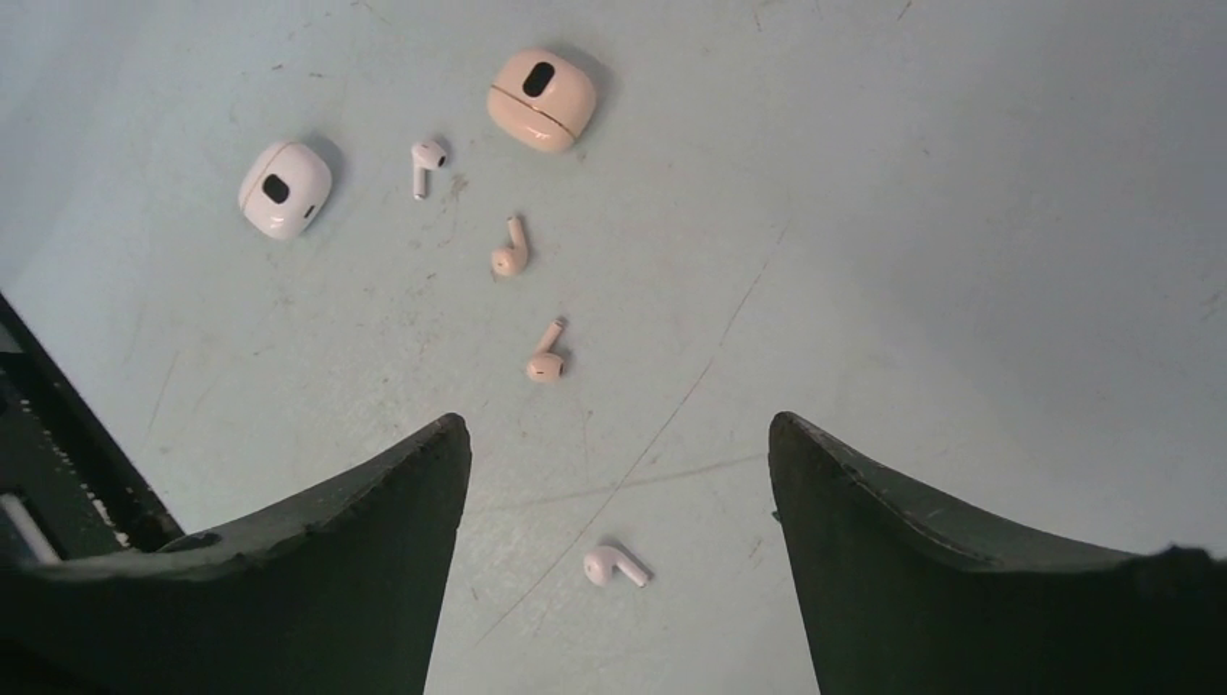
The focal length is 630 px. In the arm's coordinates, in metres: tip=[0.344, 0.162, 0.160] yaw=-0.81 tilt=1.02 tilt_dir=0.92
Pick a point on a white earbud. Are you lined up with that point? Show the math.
White earbud: pixel (606, 558)
Spot straight below the gripper: (702, 419)
Gap right in the image ≈ -0.046 m
Gap up in the image ≈ -0.064 m
Image right, in the arm's axes = (cos(yaw), sin(yaw)) = (cos(-0.81), sin(-0.81)) = (0.689, -0.724)
Image up, in the arm's axes = (-sin(yaw), cos(yaw)) = (0.724, 0.689)
Move = gap right × image right + gap up × image up = -0.046 × (0.689, -0.724) + (-0.064) × (0.724, 0.689) = (-0.078, -0.011) m
Goal = tip + move = (0.344, 0.162) + (-0.078, -0.011) = (0.266, 0.151) m
Length of the move = √((-0.078)² + (-0.011)²) = 0.079 m
Lined up (within 0.02 m)? 0.079 ≥ 0.02, so no
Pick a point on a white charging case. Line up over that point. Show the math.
White charging case: pixel (287, 181)
Spot straight below the gripper: (702, 419)
Gap right in the image ≈ -0.221 m
Gap up in the image ≈ 0.133 m
Image right, in the arm's axes = (cos(yaw), sin(yaw)) = (cos(-0.81), sin(-0.81)) = (0.689, -0.724)
Image up, in the arm's axes = (-sin(yaw), cos(yaw)) = (0.724, 0.689)
Move = gap right × image right + gap up × image up = -0.221 × (0.689, -0.724) + 0.133 × (0.724, 0.689) = (-0.056, 0.252) m
Goal = tip + move = (0.344, 0.162) + (-0.056, 0.252) = (0.288, 0.414) m
Length of the move = √((-0.056)² + 0.252²) = 0.258 m
Lined up already (within 0.02 m)? 0.258 ≥ 0.02, so no
